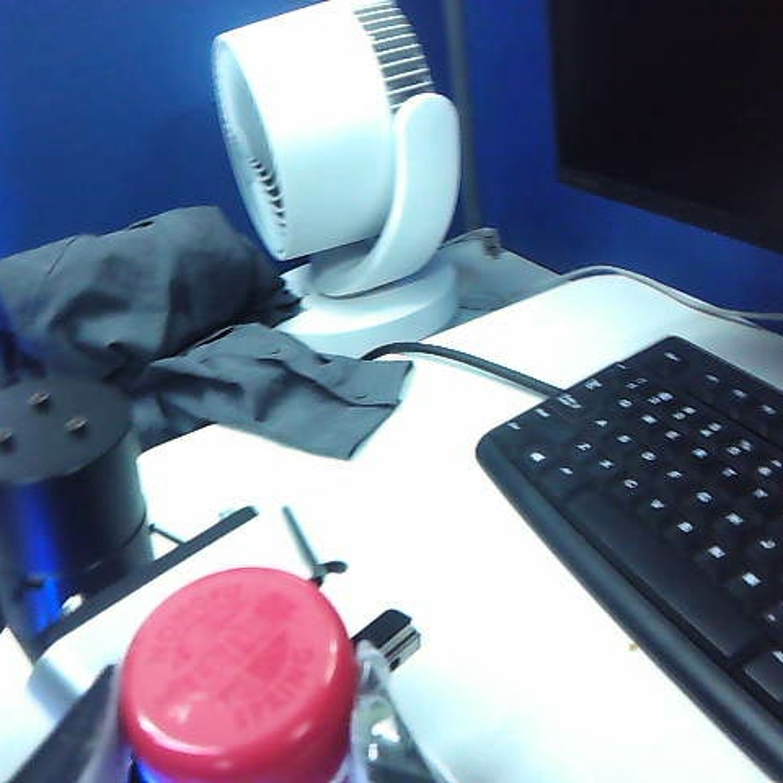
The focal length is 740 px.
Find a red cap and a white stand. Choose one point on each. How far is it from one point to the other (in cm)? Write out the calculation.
Red cap: at (238, 677), depth ≈ 9.0 cm
White stand: at (416, 305), depth ≈ 66.6 cm
Gap across the image ≈ 15.3 cm
Depth gap = 66.6 - 9.0 = 57.6 cm
Distance = √(gap across the image² + depth gap²) = √(15.3² + 57.6²) = 59.6 cm
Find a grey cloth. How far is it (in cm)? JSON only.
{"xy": [137, 309], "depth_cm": 57.9}
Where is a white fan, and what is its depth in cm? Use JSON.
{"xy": [340, 131], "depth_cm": 57.1}
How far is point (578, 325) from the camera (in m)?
0.574
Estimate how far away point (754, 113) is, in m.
0.321
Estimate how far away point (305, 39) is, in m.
0.573
